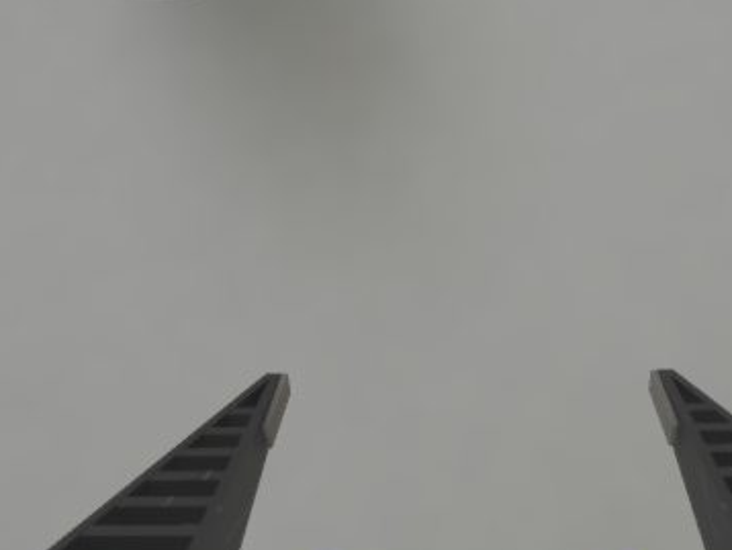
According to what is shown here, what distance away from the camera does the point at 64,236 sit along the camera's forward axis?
1.004 ft

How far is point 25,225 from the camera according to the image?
305mm

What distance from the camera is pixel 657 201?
0.303 metres

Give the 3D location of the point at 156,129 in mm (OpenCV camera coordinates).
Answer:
(-77, -54, 292)

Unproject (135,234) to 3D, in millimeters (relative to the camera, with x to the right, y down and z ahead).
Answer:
(-88, -16, 306)

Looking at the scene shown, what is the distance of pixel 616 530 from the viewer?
0.363m

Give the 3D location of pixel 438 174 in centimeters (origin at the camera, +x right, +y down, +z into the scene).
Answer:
(2.9, -3.9, 29.8)

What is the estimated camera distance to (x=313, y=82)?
0.938ft

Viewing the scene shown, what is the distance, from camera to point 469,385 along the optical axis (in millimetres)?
332

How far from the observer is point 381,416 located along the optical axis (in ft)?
1.106

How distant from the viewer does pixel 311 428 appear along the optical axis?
0.339 m

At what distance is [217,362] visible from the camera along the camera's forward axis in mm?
326
